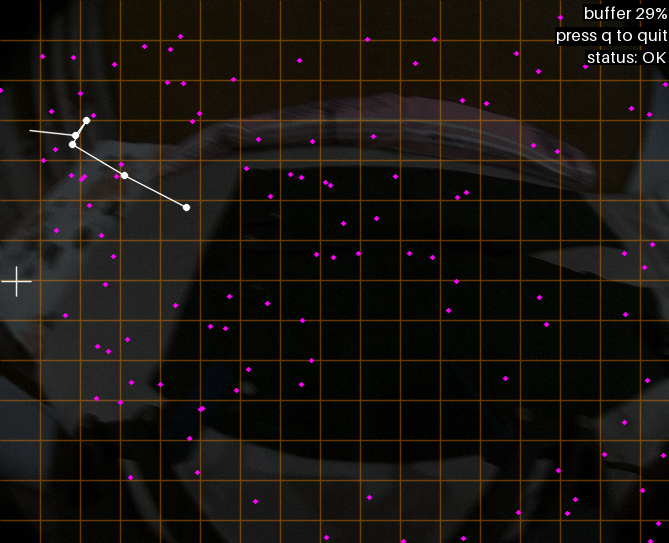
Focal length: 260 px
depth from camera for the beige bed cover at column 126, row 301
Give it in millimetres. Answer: 253 millimetres.
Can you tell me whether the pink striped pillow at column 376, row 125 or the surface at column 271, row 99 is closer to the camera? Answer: The pink striped pillow at column 376, row 125.
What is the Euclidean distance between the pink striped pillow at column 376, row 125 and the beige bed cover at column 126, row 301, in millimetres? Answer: 507 millimetres.
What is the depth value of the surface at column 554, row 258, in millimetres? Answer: 263 millimetres.
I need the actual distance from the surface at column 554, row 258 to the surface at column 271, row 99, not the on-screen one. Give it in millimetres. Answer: 730 millimetres.
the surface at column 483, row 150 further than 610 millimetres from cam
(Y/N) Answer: N.
